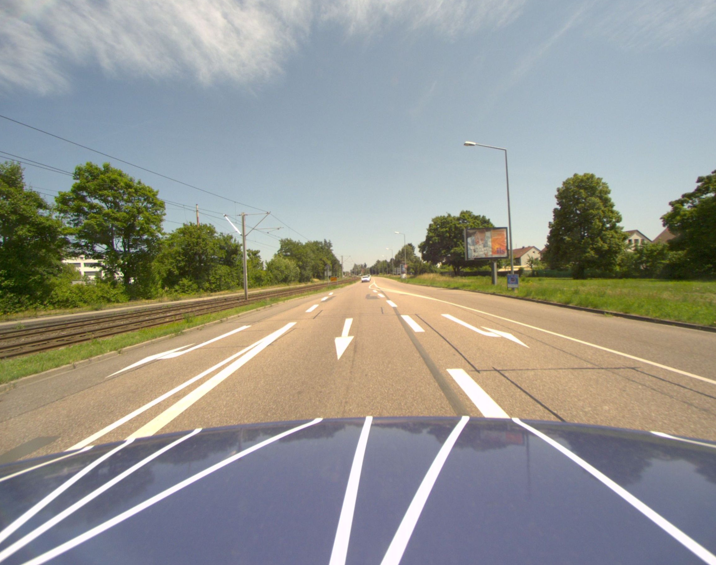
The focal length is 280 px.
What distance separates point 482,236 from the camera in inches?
970

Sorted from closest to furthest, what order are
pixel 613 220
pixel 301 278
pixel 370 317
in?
pixel 370 317 < pixel 613 220 < pixel 301 278

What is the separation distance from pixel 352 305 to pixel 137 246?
23.8m

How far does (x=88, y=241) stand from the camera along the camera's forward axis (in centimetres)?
2323

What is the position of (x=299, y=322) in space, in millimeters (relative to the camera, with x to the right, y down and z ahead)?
(-2165, 1504, 10953)

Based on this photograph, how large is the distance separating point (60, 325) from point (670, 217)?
152ft

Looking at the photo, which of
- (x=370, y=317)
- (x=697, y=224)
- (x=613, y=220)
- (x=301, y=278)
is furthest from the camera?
(x=301, y=278)

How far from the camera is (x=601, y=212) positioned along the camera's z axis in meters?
35.3

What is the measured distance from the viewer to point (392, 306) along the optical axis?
14.4 m

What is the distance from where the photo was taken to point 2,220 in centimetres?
1896

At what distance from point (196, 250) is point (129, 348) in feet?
92.7

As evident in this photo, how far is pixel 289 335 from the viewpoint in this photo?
8.55 meters

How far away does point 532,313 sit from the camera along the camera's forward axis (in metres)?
11.2

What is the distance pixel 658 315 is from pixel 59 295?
32145mm

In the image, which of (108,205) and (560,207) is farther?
(560,207)

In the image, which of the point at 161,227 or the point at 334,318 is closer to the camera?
the point at 334,318

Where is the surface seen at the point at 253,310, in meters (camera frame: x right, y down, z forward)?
(-5.33, 1.45, 14.98)

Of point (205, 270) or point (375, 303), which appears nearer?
point (375, 303)

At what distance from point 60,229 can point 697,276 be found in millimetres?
59868

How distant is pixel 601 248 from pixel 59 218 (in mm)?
53412

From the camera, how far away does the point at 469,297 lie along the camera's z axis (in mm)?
18600

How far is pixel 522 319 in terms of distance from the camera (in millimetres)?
9979

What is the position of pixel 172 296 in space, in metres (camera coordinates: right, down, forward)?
(-18.12, 1.38, 28.93)
